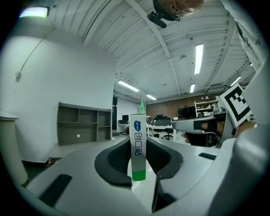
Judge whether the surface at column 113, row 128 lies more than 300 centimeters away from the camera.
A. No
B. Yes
B
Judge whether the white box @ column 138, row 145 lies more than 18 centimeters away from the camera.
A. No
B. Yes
A
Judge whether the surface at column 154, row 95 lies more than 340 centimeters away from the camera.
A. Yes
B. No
A
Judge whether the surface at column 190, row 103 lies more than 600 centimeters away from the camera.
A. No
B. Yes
A
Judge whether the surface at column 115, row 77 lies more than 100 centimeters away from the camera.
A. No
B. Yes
B
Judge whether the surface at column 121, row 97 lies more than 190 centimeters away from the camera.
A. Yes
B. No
A
